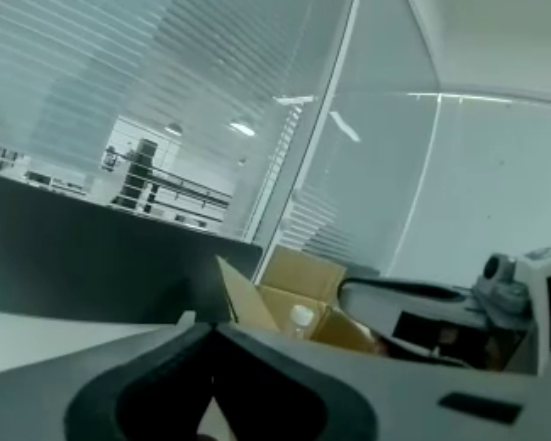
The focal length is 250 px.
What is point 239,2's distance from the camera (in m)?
0.477

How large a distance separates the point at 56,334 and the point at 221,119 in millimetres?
565

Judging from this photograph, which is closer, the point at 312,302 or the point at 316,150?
the point at 312,302

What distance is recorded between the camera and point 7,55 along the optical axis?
21.5cm

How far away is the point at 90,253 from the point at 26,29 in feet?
1.373

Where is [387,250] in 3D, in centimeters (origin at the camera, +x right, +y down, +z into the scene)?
(69.7, 18.8, 160.8)

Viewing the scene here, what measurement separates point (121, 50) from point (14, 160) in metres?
0.289

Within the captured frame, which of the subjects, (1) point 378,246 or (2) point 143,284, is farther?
(1) point 378,246

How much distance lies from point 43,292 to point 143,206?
0.868ft

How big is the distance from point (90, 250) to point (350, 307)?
1.338ft

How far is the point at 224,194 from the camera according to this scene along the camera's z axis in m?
0.642

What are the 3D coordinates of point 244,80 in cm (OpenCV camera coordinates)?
(-6.2, -33.8, 56.3)

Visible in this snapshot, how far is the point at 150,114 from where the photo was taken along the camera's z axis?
1.449 ft

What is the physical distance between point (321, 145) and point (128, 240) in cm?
65.3

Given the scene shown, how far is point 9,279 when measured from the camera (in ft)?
0.888

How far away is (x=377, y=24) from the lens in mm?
899

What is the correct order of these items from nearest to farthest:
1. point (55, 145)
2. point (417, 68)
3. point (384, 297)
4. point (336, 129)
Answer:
point (384, 297)
point (55, 145)
point (336, 129)
point (417, 68)

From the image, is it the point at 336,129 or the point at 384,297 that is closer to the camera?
the point at 384,297

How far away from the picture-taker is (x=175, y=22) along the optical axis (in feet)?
1.323

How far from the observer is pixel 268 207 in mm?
767

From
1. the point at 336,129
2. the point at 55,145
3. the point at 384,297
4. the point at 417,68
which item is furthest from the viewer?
the point at 417,68

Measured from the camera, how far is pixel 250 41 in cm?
53.4

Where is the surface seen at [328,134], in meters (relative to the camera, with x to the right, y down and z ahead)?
(0.182, -0.280, 0.838)
